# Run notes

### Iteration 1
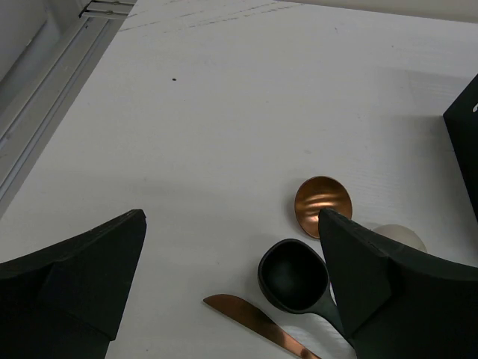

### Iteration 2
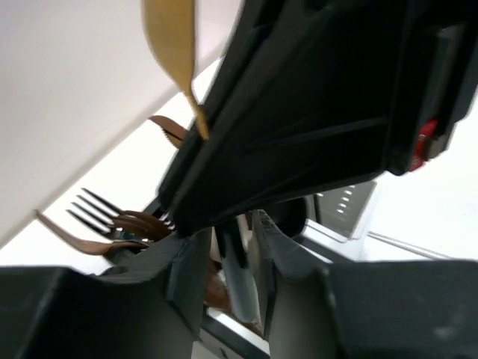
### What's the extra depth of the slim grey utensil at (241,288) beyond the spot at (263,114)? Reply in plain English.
4.6 cm more distance.

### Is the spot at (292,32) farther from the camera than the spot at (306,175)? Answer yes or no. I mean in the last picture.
no

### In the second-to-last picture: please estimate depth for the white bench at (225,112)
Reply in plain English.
Roughly 30.9 cm from the viewpoint.

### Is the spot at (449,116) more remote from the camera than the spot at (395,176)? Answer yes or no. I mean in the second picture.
no

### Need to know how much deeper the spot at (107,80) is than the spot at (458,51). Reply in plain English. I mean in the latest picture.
Looks like 37.8 cm.

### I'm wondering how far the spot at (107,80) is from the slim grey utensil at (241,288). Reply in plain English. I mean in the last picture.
They're about 44.2 cm apart.

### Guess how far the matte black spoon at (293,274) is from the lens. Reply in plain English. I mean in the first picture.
It's roughly 20.5 cm from the lens.

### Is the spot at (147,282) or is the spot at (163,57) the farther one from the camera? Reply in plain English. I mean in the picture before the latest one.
The spot at (163,57) is the more distant one.

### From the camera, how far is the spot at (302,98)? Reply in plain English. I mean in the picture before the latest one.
32.7 cm or so.

